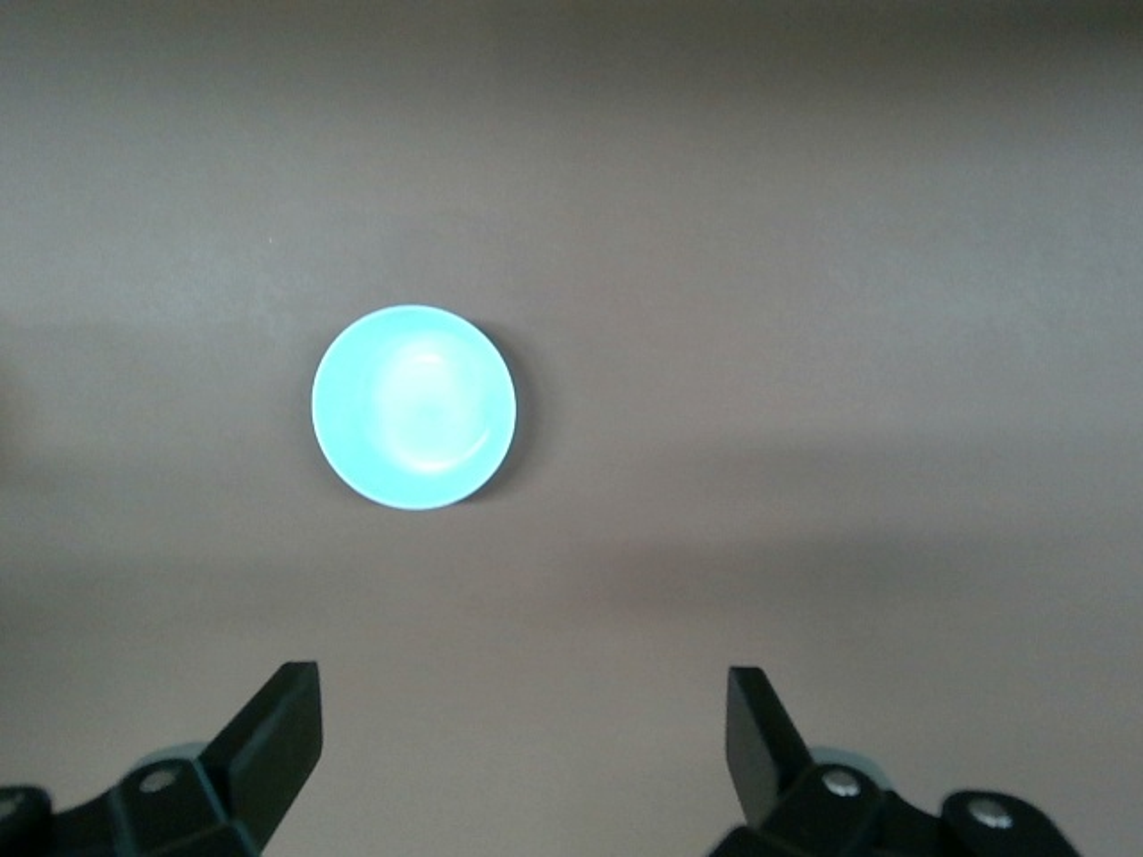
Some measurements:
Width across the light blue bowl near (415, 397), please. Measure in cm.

12.0 cm.

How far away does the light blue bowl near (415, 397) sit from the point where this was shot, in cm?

44.2 cm.

